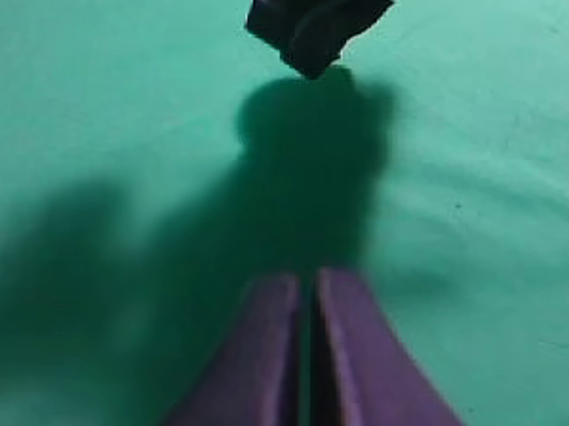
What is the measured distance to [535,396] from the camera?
1.220 ft

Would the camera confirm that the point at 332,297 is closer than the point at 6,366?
Yes

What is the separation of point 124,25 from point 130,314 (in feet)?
0.567

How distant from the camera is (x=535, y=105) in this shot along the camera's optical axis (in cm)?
45.8

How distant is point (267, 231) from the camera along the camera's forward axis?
16.32 inches

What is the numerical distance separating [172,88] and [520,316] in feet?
0.651

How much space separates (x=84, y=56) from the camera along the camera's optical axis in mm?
477

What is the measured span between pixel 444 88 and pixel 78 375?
22.1cm

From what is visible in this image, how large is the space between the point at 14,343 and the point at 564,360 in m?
0.218

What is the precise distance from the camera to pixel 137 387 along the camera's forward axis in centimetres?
37.3

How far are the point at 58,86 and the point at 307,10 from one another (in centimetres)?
14.8

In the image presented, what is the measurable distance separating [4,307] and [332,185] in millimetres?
149

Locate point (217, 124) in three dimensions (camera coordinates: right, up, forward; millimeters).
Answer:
(-32, 43, 450)

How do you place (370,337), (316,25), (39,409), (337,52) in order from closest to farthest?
(370,337) < (39,409) < (316,25) < (337,52)

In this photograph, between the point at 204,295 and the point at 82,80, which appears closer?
the point at 204,295

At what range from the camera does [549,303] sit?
0.395 meters

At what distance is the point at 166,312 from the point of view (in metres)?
0.392

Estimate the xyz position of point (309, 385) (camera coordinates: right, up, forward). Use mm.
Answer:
(3, -19, 107)

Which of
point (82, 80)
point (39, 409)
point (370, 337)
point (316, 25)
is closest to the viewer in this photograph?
point (370, 337)

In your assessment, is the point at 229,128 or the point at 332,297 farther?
the point at 229,128

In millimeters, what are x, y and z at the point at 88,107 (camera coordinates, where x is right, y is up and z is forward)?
(-96, 52, 456)

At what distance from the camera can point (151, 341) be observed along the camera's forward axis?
0.384 metres

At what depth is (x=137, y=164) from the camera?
43.6 cm
